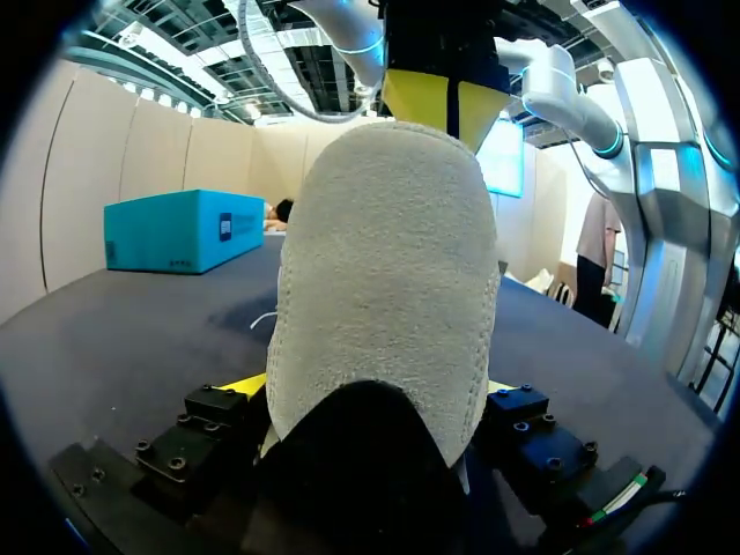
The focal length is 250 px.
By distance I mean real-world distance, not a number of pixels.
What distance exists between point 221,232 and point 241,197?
0.399ft

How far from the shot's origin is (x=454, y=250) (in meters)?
0.057

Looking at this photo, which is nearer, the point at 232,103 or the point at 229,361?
the point at 229,361

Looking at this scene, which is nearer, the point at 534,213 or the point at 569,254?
the point at 534,213

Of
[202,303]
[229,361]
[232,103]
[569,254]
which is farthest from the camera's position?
[232,103]

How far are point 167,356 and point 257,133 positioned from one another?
291.5 cm

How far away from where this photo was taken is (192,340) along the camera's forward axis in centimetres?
16.3

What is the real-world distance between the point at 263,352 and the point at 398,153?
6.64 inches

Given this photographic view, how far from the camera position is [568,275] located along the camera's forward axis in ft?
7.268

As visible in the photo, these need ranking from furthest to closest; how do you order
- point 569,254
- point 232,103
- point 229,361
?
point 232,103 → point 569,254 → point 229,361

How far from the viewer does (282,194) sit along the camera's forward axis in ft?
7.610

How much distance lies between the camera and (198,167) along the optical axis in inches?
70.17

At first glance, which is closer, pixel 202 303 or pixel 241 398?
pixel 241 398

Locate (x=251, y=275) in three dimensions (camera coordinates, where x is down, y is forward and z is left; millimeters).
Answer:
(-12, 361, 187)

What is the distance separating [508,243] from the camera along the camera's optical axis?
2.110 metres

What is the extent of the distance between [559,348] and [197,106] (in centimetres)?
598.3

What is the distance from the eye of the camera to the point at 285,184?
2.291m

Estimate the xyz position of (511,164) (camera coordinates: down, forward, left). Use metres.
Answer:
(-0.941, 1.535, -1.140)

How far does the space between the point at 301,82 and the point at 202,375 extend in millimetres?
4943

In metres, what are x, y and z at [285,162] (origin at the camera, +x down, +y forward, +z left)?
(-1.262, 2.235, 0.869)

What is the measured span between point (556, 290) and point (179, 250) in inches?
126.78

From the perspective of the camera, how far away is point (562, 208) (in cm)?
215.6

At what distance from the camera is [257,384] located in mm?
83
